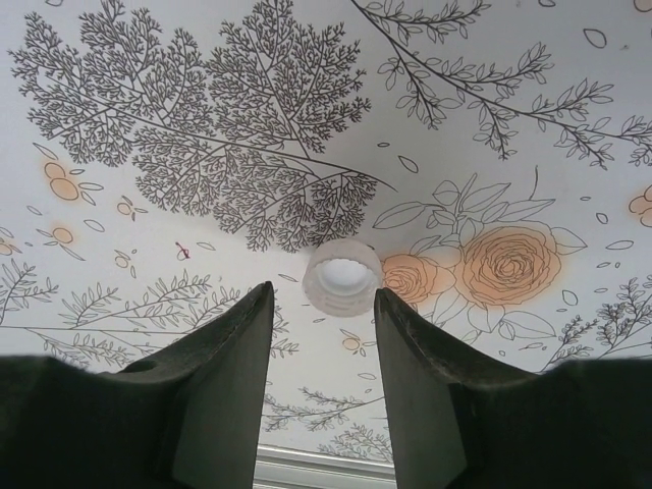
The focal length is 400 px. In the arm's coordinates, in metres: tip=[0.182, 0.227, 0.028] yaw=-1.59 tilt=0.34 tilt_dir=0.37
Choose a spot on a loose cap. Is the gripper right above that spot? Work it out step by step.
Loose cap: at (343, 277)
Spot straight below the gripper: (326, 282)
Error right in the picture: about 0.006 m
Error up in the picture: about 0.001 m
Picture right, in the arm's axes = (cos(yaw), sin(yaw)) = (cos(-1.59), sin(-1.59)) = (-0.019, -1.000)
Picture up, in the arm's axes = (-sin(yaw), cos(yaw)) = (1.000, -0.019)
Move = error right * picture right + error up * picture up = 0.006 * (-0.019, -1.000) + 0.001 * (1.000, -0.019) = (0.001, -0.006) m
New position = tip + move = (0.182, 0.227) + (0.001, -0.006) = (0.183, 0.221) m
Distance to move = sqrt(0.001^2 + (-0.006)^2) = 0.006 m
Lined up (within 0.02 m)? 0.006 < 0.02, so yes
